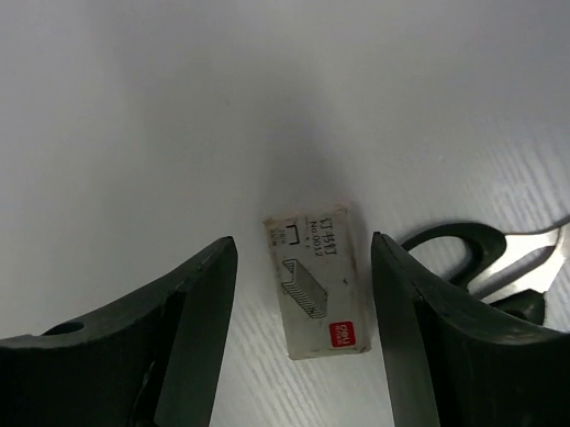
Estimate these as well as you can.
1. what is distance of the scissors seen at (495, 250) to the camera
about 6.3 inches
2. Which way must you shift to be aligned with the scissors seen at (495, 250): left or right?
right
